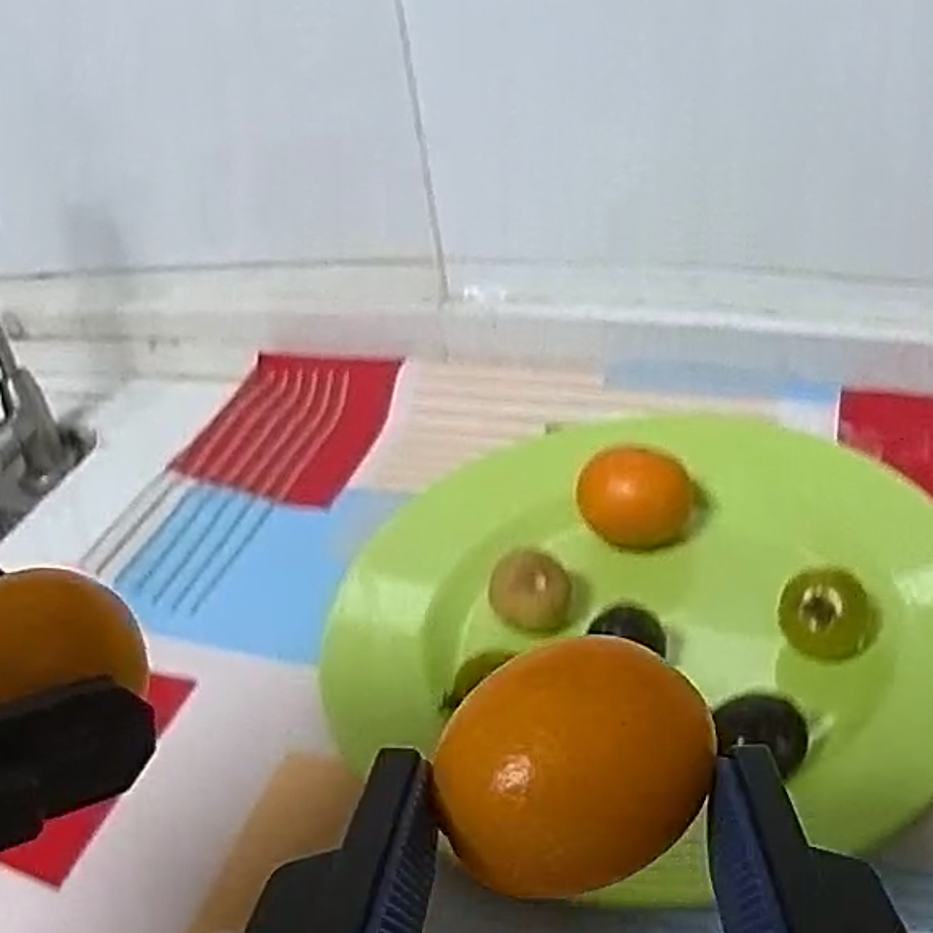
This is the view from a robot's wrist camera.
How wide does the hand have to open to take the bigger orange near (x=570, y=769)?
A: 162 millimetres B: 96 millimetres C: 33 millimetres D: 56 millimetres

C: 33 millimetres

Which is the more faraway one, the bigger orange near (x=570, y=769) or the metal tap near (x=20, y=440)?
A: the metal tap B: the bigger orange

A: the metal tap

What's the camera depth reading for the green plate near (x=786, y=498)?
A: 365 millimetres B: 192 millimetres C: 101 millimetres D: 695 millimetres

A: 365 millimetres

